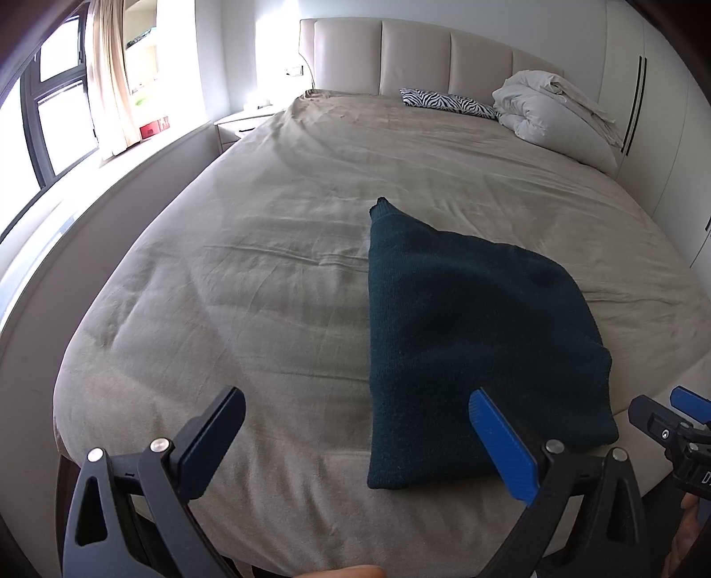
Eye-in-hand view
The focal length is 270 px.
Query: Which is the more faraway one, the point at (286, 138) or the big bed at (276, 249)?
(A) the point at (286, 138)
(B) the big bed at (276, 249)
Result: (A)
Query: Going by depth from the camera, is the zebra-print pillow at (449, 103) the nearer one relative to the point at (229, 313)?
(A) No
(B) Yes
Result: (A)
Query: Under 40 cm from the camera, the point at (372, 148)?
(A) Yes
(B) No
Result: (B)
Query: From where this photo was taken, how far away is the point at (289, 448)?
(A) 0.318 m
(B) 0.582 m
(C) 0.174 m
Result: (C)
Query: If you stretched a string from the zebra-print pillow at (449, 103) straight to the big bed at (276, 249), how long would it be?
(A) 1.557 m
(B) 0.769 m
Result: (A)
